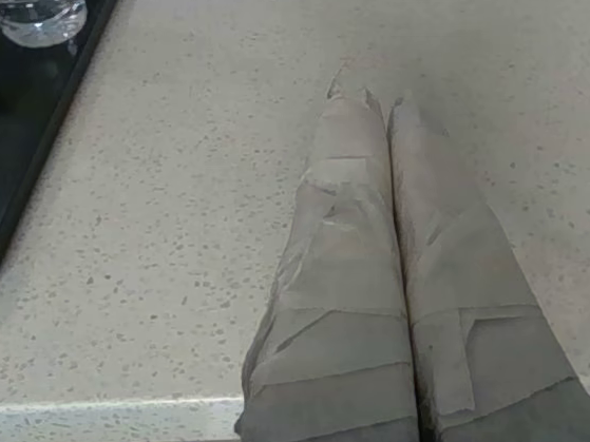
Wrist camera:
(1) Depth of the tray near (37, 131) from the viewer?
Solution: 43 cm.
(2) Give the 3D distance separating the tray near (37, 131) and the spot at pixel (3, 268).
Solution: 11 cm.
(3) Guess how far the spot at pixel (43, 244) is from the lens.
Solution: 37 cm.
(4) Range to the spot at pixel (137, 304)?
Solution: 34 cm.
(5) How far off is the spot at pixel (518, 96) from whoever took this picture?
Solution: 41 cm.
(6) How much distance separates the camera from the spot at pixel (548, 171)?
Solution: 37 cm.
(7) What's the straight distance from the spot at pixel (75, 326) over to the spot at pixel (518, 96)?
Solution: 29 cm.
